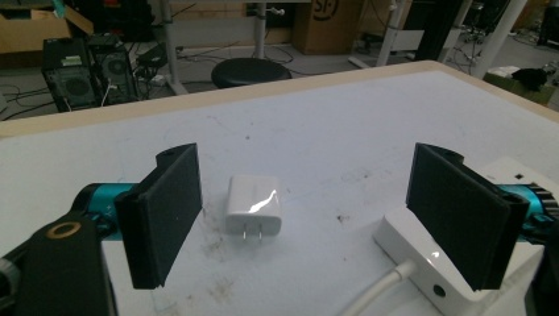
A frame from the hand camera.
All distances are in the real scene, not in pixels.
Measure how far the spot at pixel [479, 15] and the spot at pixel [272, 26] are from each other. Roughly is fine. Spell it out.
Two hundred thirty-three centimetres
Which is the more faraway one, the spot at pixel [19, 23] or the spot at pixel [318, 82]?
The spot at pixel [19, 23]
Guess how far the spot at pixel [32, 223] is from the lens. Roughly is fine. Spell it out.
Twenty-three centimetres
What's the camera's distance to the spot at pixel [454, 77]? Roughly is fine. Spell it out.
Sixty-four centimetres
Estimate the real-world distance between the spot at pixel [318, 82] and the spot at pixel [454, 77]. Roughly is fine. Spell it out.
Thirty-three centimetres
What's the depth to the spot at pixel [272, 26]? Roughly is fine. Spell it out.
Two hundred ninety centimetres
What's the distance between the spot at pixel [446, 144] and the spot at pixel [19, 23]? Roughly is fine. Spell it out.
Two hundred thirty-nine centimetres
